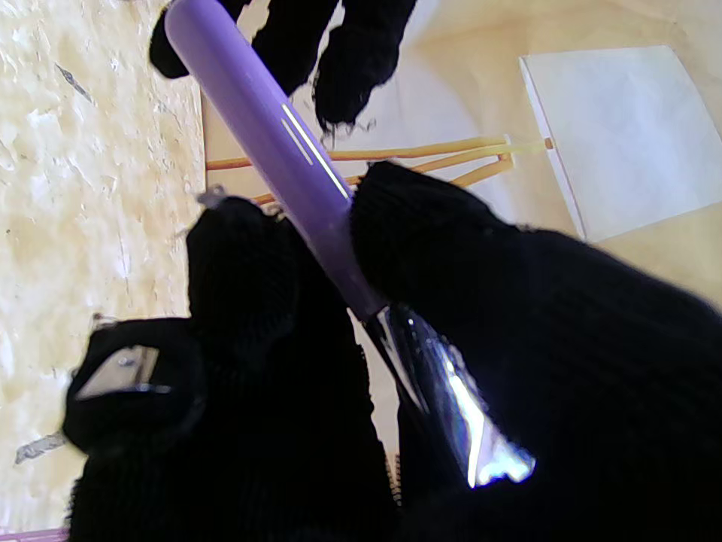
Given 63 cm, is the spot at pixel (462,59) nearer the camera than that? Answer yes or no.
yes
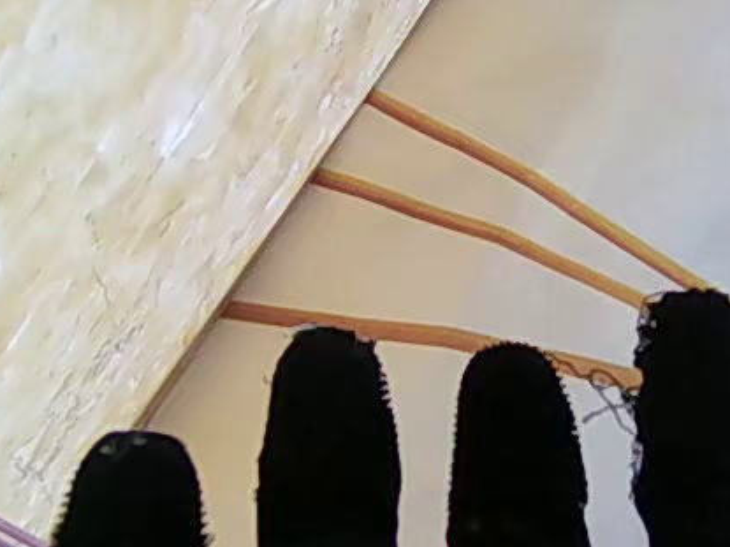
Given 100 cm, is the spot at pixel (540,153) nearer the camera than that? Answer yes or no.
yes
